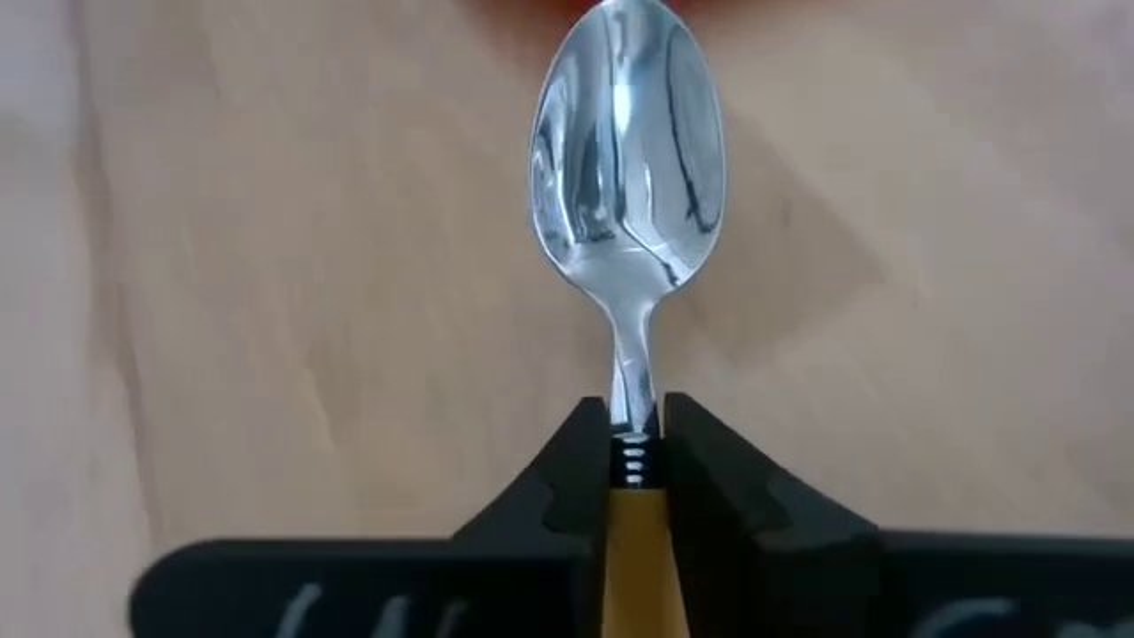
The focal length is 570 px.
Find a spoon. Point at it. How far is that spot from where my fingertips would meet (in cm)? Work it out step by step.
Where the fingertips would meet: at (624, 421), depth: about 10.9 cm
Spoon: at (628, 140), depth: about 10.9 cm
Forward = object depth - fingertip depth = 10.9 - 10.9 = 0.0 cm
Right of the fingertips: about 0.1 cm
Down from the fingertips: about -5.3 cm
Distance = sqrt(forward^2 + right^2 + down^2) = sqrt(0.0^2 + 0.1^2 + (-5.3)^2) = 5.3 cm
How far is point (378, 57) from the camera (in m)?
0.203
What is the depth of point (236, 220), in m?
0.178
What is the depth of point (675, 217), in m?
0.109
